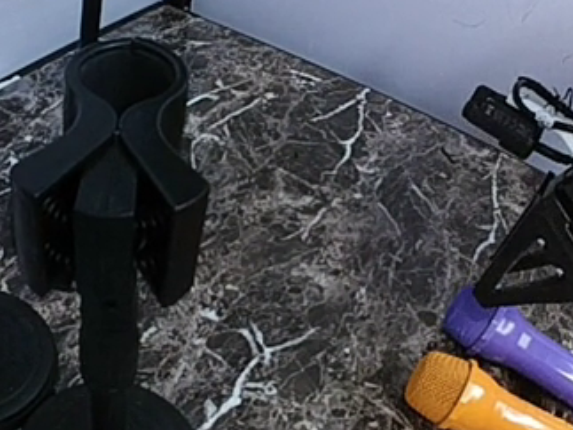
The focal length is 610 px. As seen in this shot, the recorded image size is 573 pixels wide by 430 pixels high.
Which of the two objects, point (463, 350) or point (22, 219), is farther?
point (463, 350)

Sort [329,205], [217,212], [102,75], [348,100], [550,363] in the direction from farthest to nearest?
[348,100] > [329,205] > [217,212] > [550,363] > [102,75]

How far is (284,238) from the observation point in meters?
0.492

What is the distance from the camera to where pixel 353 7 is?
0.739 m

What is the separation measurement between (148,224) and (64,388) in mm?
241

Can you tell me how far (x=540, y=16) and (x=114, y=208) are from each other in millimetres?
636

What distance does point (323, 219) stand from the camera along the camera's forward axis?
52.1cm

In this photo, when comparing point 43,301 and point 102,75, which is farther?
point 43,301

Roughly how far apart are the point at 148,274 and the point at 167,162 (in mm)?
32

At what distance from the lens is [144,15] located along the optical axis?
28.82 inches

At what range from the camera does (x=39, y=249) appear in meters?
0.155

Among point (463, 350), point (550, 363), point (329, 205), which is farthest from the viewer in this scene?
point (329, 205)

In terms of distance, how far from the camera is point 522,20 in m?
0.650

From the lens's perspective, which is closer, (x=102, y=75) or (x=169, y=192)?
(x=169, y=192)

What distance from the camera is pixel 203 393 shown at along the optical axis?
1.229ft

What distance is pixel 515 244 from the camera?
351 millimetres

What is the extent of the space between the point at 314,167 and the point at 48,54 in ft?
1.114

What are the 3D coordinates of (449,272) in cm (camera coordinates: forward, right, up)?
(50.5, 13.9, -4.9)

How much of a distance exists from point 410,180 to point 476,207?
0.071 meters

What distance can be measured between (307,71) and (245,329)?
385 millimetres

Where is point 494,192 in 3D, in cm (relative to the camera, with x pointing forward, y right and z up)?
(60.7, 21.5, 2.1)

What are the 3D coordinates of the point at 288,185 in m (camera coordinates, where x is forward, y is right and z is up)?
(0.543, 0.002, 0.026)

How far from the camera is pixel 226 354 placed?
40.0cm
